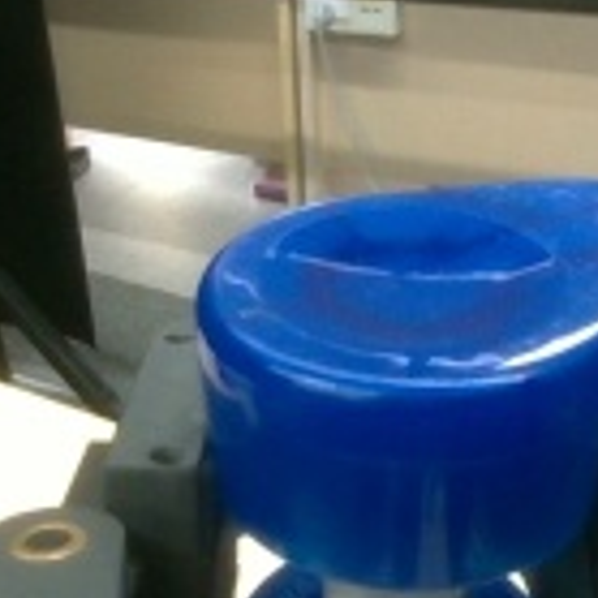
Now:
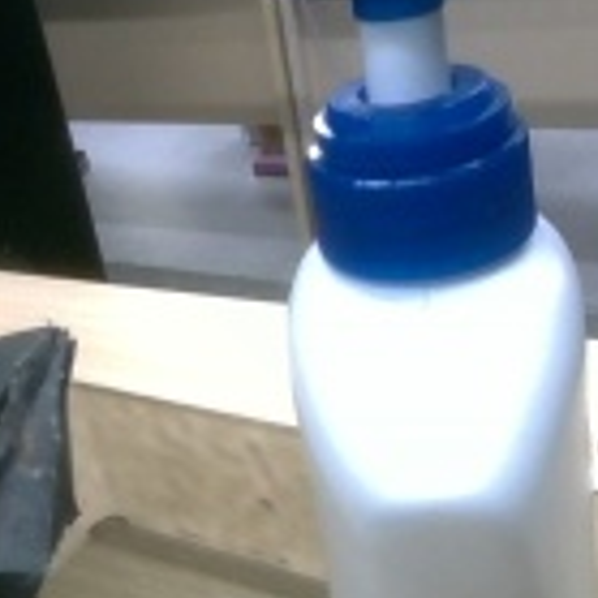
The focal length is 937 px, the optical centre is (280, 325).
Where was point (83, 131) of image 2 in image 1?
[82, 135]
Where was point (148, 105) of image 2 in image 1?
[153, 123]
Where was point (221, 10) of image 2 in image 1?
[237, 40]
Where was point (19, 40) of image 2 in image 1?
[23, 57]
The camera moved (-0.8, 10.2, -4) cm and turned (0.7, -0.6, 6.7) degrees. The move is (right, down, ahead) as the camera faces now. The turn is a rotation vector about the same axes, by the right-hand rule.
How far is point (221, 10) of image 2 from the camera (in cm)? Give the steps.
Same point in image 1: (237, 40)
Lens distortion: small
Without the rotation = (237, 40) rotated by (-0.7, 0.6, -6.7) degrees = (215, 59)
Disparity in y = 59 - 10 = 49 px
Pixels from centre = 59 - 325 = -266 px
Depth = (focal length * move down - pixels from centre * move ahead) / disparity = (937 * 10.2 - (-266) * (-4)) / 49 = (9557.4 - 1064) / 49 = 8493.4 / 49 = 173.3 cm
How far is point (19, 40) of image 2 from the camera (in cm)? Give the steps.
Same point in image 1: (23, 57)
Lens distortion: small
Without the rotation = (23, 57) rotated by (-0.7, 0.6, -6.7) degrees = (6, 101)
Disparity in y = 101 - 40 = 61 px
Pixels from centre = 101 - 325 = -224 px
Depth = (focal length * move down - pixels from centre * move ahead) / disparity = (937 * 10.2 - (-224) * (-4)) / 61 = (9557.4 - 896) / 61 = 8661.4 / 61 = 142.0 cm
